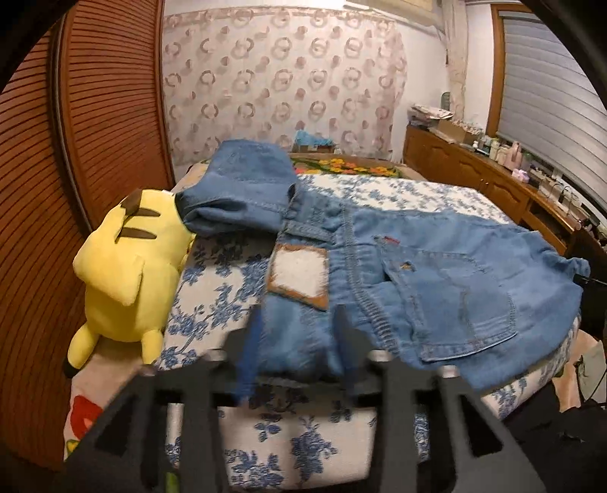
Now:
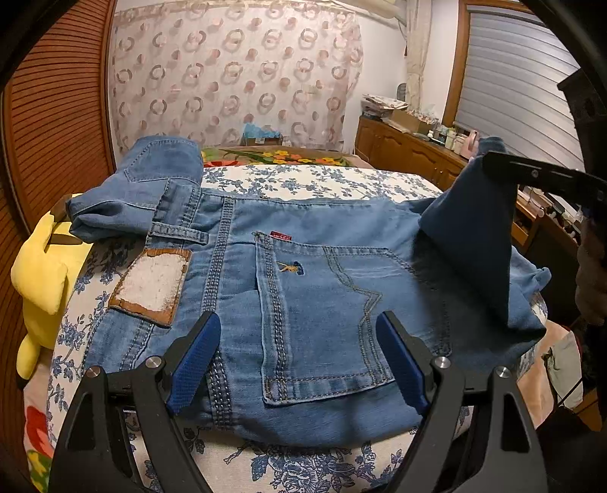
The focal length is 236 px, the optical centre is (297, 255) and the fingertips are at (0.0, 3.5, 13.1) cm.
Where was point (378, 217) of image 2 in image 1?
[455, 228]
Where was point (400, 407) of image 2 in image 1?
[490, 369]
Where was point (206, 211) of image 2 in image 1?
[329, 215]
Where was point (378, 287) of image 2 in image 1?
[467, 283]
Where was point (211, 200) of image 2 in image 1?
[332, 206]
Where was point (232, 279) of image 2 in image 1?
[369, 272]
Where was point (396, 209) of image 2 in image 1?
[466, 221]
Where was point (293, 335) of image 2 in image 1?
[425, 314]
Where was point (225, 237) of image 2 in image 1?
[352, 238]
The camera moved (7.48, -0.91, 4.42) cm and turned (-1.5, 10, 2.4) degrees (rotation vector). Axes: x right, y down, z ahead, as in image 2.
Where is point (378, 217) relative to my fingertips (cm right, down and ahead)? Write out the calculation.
Same point in image 1: (455, 228)
Lens distortion: too large to triangulate
Estimated depth ≈ 26.4 cm
Right of the camera ≈ 9.6 cm
Down from the camera ≈ -4.4 cm
From the fingertips = (right, down, depth) - fingertips = (9.6, -4.4, 26.4) - (0.0, 3.5, 13.1) = (9.6, -7.9, 13.3) cm
Between the fingers? no
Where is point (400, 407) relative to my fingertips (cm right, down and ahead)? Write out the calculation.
Same point in image 1: (490, 369)
Lens distortion: too large to triangulate
Estimated depth ≈ 11.1 cm
Right of the camera ≈ 6.3 cm
Down from the camera ≈ 9.2 cm
From the fingertips = (right, down, depth) - fingertips = (6.3, 9.2, 11.1) - (0.0, 3.5, 13.1) = (6.3, 5.7, -2.0) cm
Between the fingers? no
